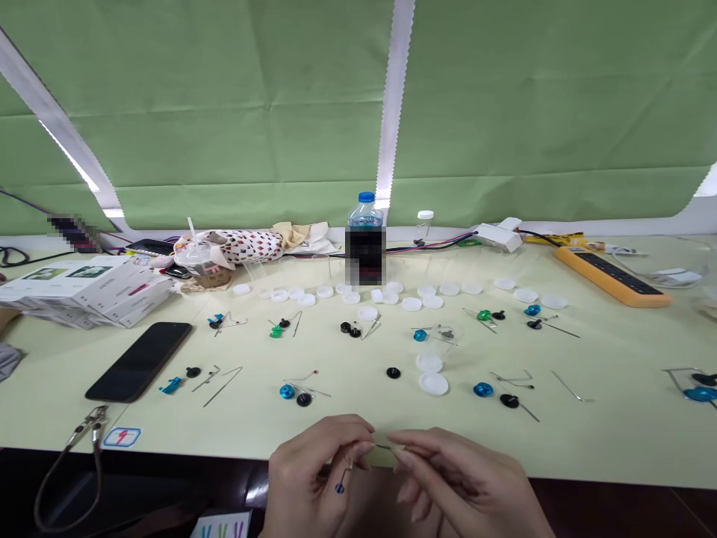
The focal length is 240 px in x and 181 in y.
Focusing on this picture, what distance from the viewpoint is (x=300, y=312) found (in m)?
0.451

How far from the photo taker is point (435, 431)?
8.20 inches

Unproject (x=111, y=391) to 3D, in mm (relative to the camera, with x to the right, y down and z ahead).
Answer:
(-356, 235, 296)

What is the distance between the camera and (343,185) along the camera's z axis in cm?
59.7

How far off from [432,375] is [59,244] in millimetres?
963

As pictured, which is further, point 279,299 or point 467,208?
point 467,208

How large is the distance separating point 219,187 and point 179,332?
1.553 feet

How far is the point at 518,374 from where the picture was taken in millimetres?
366

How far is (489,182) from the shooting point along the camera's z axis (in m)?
0.583

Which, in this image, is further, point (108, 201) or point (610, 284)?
point (108, 201)

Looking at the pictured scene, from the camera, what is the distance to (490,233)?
630 millimetres

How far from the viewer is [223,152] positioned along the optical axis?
51.4 cm

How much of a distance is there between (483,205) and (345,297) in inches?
17.94

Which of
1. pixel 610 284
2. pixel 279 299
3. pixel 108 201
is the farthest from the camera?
pixel 108 201

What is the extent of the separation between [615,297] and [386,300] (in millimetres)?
430

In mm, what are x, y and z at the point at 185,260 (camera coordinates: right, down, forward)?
(-352, -22, 440)

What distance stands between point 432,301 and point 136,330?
568 mm

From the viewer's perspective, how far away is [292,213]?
24.25 inches

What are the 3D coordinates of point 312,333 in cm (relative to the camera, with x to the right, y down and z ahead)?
(-8.1, 15.0, 40.7)

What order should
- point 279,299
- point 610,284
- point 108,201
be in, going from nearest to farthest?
point 279,299 → point 610,284 → point 108,201

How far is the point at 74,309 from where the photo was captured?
371 millimetres

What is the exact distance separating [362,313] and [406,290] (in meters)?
0.116

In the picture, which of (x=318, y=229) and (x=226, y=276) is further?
(x=318, y=229)
